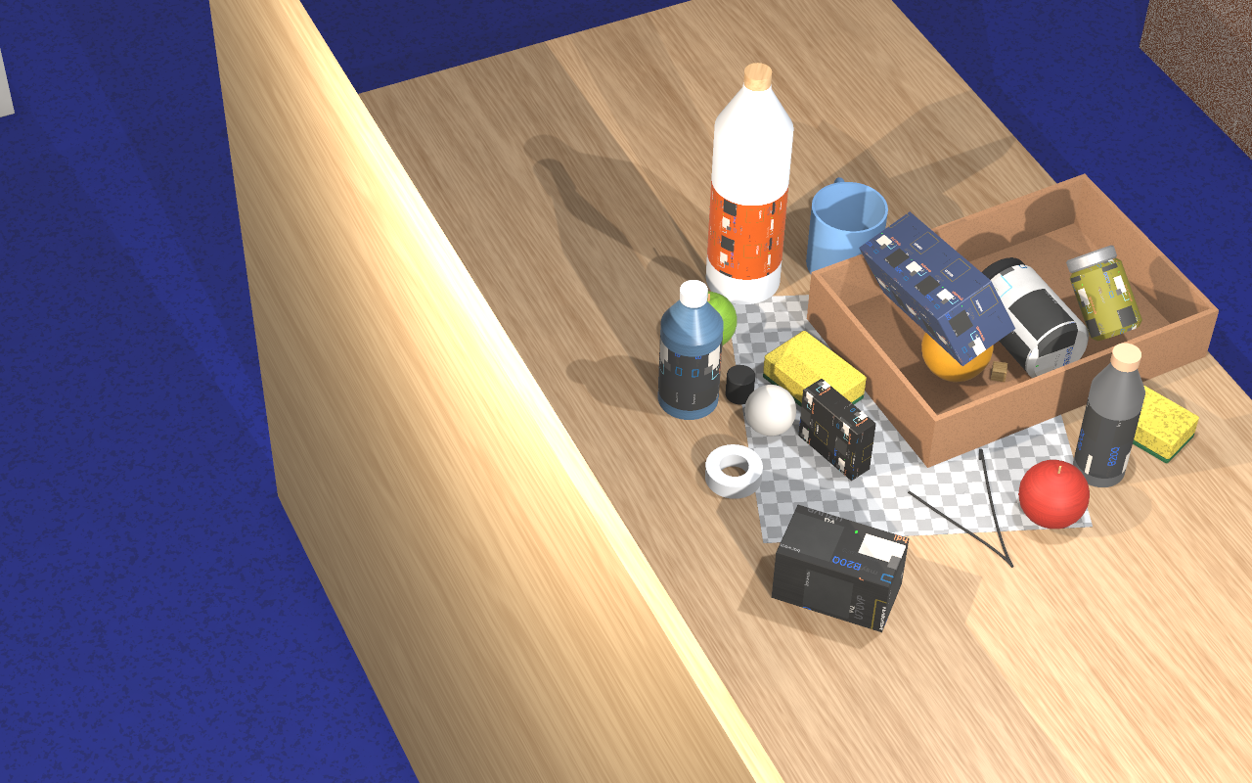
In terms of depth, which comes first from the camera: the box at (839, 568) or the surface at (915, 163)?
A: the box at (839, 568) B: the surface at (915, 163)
A
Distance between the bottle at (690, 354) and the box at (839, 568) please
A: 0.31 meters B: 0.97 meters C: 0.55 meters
A
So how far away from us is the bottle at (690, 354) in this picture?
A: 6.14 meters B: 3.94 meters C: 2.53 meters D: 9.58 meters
C
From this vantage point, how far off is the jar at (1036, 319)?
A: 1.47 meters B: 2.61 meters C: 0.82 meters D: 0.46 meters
B
